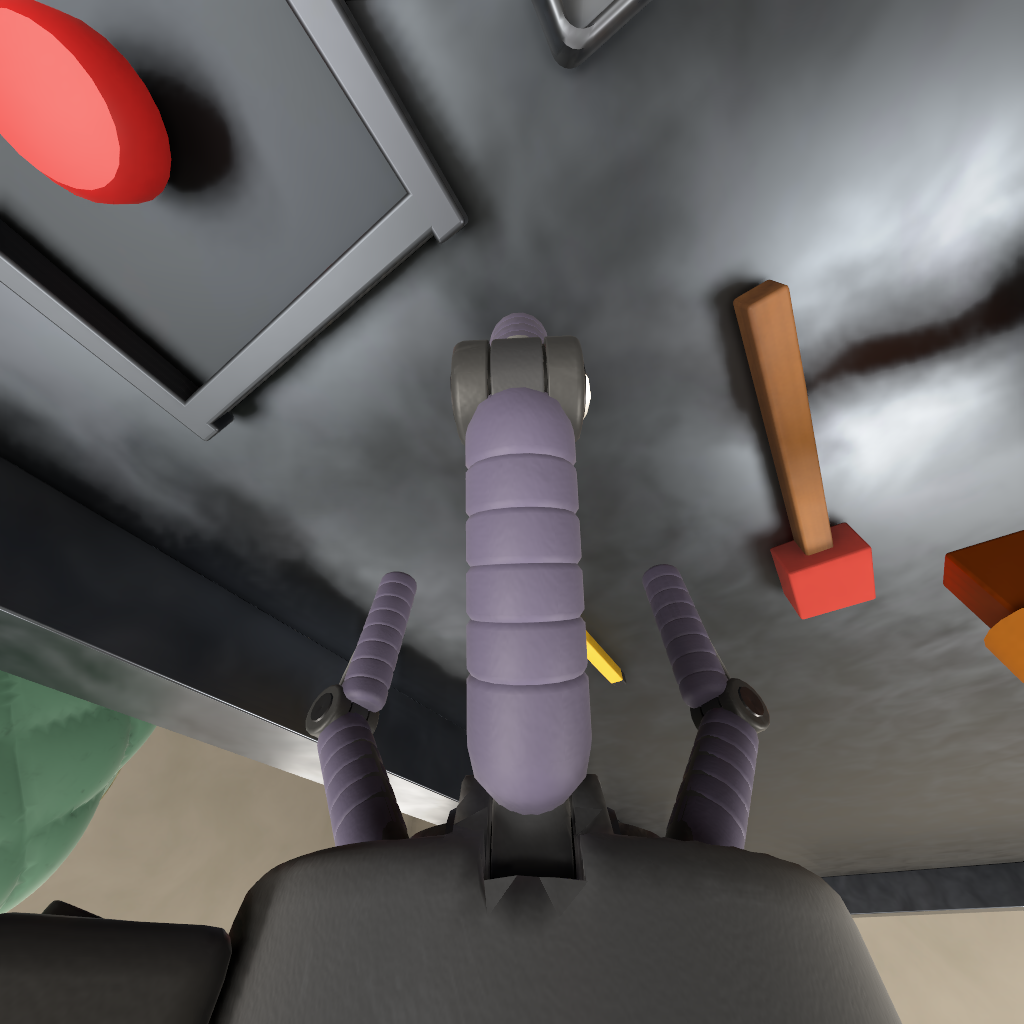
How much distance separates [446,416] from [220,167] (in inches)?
5.39

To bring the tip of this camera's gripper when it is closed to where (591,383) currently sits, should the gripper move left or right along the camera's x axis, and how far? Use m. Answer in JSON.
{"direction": "right", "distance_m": 0.040}

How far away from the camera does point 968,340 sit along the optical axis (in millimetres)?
204

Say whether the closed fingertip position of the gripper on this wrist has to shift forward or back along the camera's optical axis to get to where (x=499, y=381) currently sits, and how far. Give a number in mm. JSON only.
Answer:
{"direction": "back", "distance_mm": 87}

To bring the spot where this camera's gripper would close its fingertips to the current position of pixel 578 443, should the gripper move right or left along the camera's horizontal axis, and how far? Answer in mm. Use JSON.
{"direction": "right", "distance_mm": 37}

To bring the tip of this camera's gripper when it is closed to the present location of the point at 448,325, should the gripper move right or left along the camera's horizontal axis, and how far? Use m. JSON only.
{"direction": "left", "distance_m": 0.038}

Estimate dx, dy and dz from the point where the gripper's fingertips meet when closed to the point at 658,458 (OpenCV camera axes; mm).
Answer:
(90, -37, 118)

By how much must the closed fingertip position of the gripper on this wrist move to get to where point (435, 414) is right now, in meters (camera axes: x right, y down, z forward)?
(-0.051, -0.061, 0.100)

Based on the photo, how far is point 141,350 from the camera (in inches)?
7.70

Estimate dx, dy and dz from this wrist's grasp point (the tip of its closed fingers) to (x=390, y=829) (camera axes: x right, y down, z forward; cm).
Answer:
(-3.0, 6.3, -5.2)

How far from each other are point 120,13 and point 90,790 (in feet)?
1.96

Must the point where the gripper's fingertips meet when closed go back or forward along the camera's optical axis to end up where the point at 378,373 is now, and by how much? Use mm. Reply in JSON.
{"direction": "forward", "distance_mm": 85}

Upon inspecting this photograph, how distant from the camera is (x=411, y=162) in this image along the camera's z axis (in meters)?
0.14

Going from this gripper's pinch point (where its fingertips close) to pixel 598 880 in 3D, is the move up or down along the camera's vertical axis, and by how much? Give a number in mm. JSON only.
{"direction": "down", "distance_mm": 28}

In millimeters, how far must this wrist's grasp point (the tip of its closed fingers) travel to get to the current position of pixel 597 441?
130

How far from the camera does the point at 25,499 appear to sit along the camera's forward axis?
25.5 centimetres

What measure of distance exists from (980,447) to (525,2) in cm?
33.8

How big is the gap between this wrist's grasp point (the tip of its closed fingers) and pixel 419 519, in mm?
169

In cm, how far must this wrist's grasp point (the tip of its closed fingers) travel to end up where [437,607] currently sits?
24.5

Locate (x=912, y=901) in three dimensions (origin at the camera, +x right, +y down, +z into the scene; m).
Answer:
(1.084, 1.054, 1.051)
